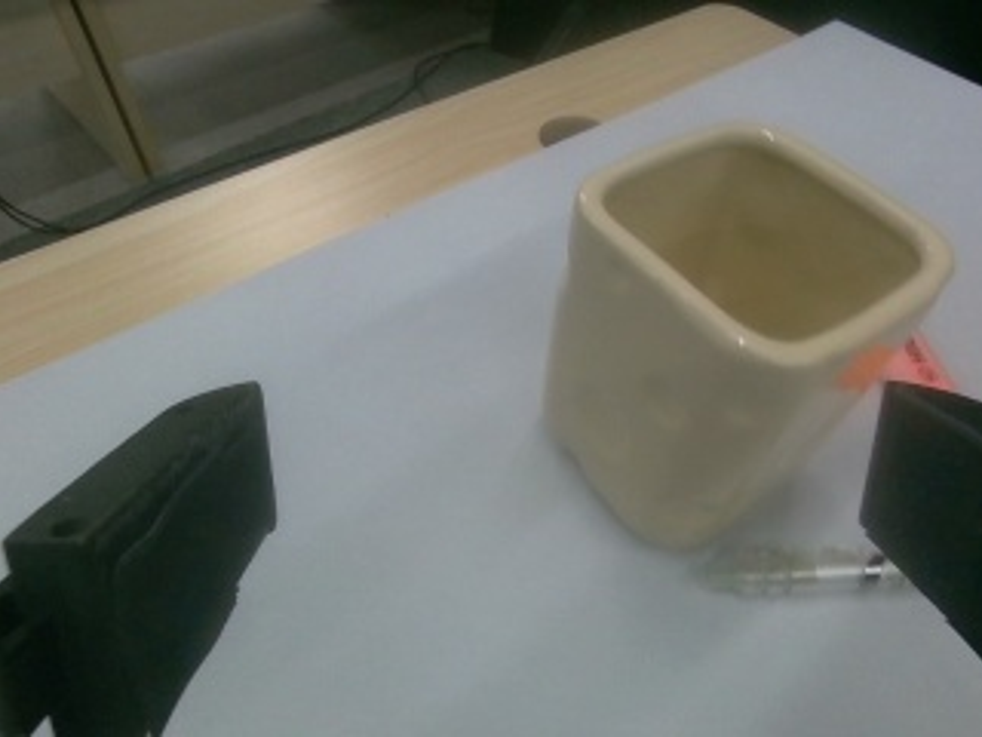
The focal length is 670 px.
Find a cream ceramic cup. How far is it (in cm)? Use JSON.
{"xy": [759, 274], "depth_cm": 22.8}
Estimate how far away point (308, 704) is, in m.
0.20
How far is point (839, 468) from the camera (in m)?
0.26
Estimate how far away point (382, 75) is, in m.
1.72
